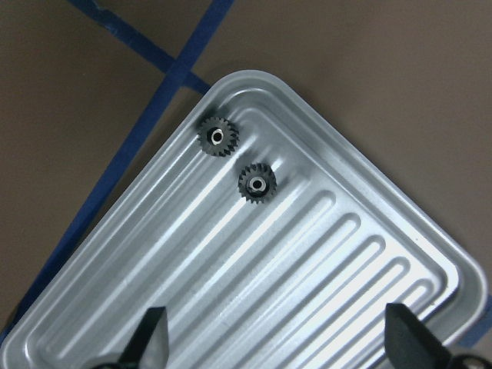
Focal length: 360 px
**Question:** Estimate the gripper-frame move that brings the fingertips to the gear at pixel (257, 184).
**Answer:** Left by 0.7 cm, up by 5.3 cm and forward by 5.0 cm.

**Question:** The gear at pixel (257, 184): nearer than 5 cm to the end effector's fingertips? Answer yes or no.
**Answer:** No.

